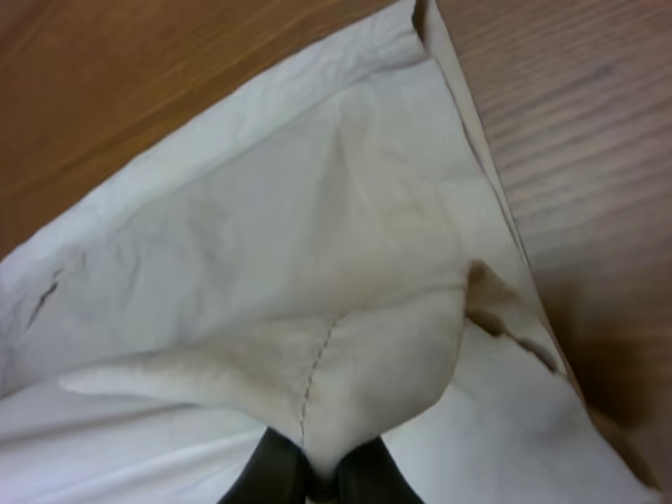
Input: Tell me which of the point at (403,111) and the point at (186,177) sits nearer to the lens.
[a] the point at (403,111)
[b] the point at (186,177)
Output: [a]
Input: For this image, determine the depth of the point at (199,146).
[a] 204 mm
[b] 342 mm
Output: [b]
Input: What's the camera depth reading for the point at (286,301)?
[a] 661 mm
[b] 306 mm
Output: [b]
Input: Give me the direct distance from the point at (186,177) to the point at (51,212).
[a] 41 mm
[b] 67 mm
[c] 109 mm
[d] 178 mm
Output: [d]
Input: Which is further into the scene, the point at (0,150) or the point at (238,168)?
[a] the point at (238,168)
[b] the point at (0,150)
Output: [b]
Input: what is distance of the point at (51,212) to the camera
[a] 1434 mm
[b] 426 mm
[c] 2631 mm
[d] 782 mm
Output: [b]
